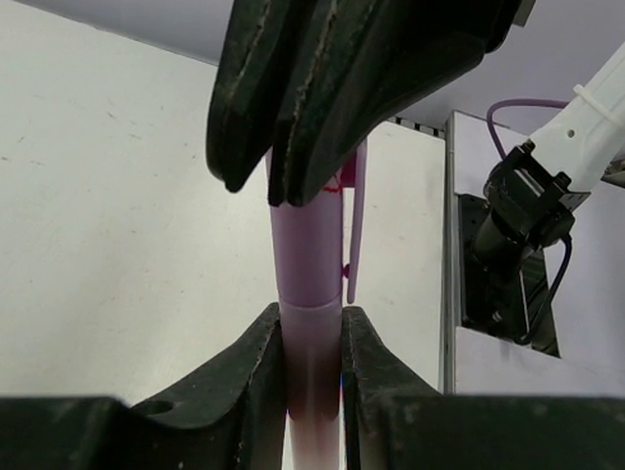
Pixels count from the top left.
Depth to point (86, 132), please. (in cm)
56cm
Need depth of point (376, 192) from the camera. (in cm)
61cm
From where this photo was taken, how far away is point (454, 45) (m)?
0.11m
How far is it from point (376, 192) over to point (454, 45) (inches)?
20in
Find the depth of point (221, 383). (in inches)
3in
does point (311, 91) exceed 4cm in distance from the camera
yes
